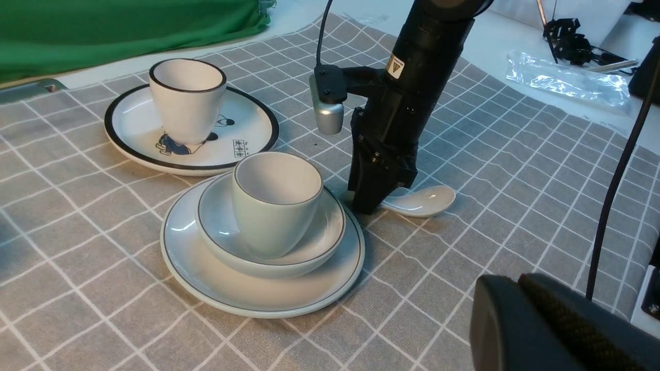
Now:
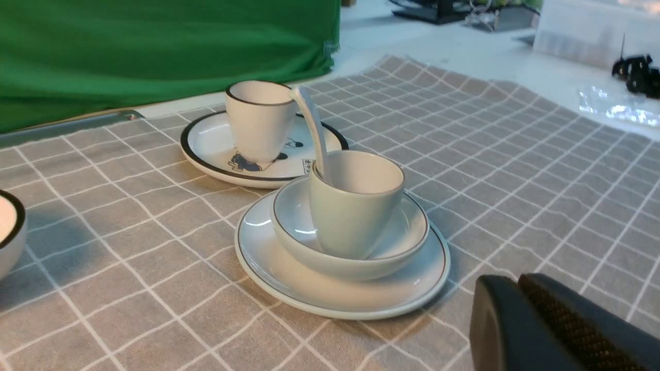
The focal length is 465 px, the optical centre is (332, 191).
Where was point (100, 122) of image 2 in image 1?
[18, 95]
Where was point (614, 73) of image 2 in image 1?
[545, 35]
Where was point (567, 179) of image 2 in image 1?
[483, 159]
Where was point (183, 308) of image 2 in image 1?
[111, 309]
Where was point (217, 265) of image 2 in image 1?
[143, 262]
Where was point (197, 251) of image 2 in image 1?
[124, 247]
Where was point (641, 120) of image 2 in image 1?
[561, 92]
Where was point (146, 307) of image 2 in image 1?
[74, 309]
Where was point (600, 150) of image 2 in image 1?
[518, 126]
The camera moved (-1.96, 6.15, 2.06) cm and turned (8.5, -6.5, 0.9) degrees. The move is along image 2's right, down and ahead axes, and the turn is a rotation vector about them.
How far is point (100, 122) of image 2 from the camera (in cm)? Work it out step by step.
Match in image 1: (18, 95)
Lens distortion: small
Corrected for the turn = (18, 95) rotated by (-8.5, 6.5, -0.9) degrees = (93, 173)
Disparity in y = 173 − 122 = 51 px
Pixels from centre = 173 − 191 = -18 px
Depth = (focal length × move down − pixels from centre × move ahead) ÷ disparity = (465 × 6.15 − (-18) × 2.06) ÷ 51 = (2859.75 − (-37.08)) ÷ 51 = 2896.83 ÷ 51 = 56.8 cm
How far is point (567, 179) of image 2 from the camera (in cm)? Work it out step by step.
Match in image 1: (483, 159)
Lens distortion: small
Corrected for the turn = (483, 159) rotated by (-8.5, 6.5, -0.9) degrees = (544, 225)
Disparity in y = 225 − 179 = 46 px
Pixels from centre = 225 − 191 = 34 px
Depth = (focal length × move down − pixels from centre × move ahead) ÷ disparity = (465 × 6.15 − 34 × 2.06) ÷ 46 = (2859.75 − 70.04) ÷ 46 = 2789.71 ÷ 46 = 60.6 cm
